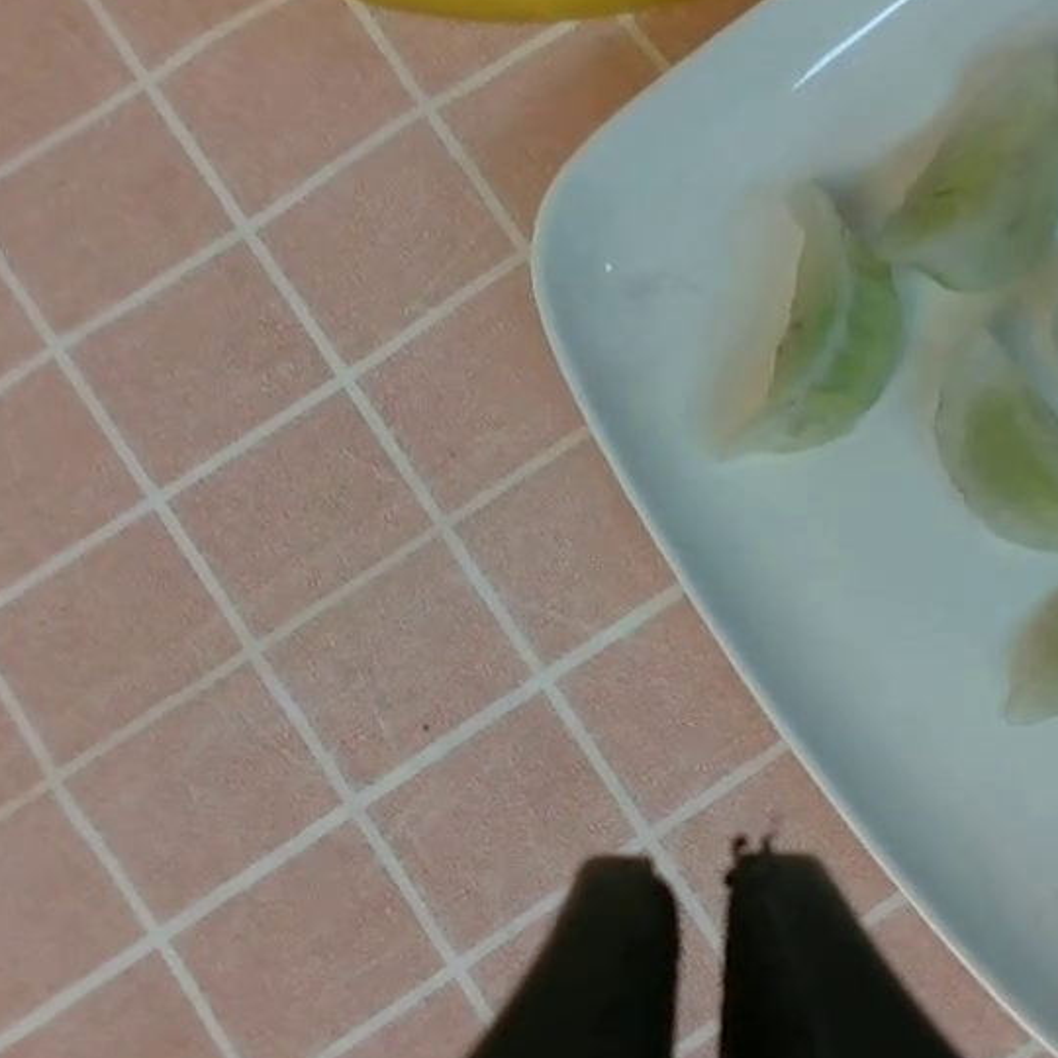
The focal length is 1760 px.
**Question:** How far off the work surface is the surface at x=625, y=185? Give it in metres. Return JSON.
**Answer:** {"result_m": 0.020}

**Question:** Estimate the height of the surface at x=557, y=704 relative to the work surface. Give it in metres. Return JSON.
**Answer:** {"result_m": 0.000}

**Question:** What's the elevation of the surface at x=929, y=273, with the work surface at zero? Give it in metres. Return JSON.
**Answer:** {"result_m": 0.024}

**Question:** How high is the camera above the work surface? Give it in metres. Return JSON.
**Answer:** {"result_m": 0.370}

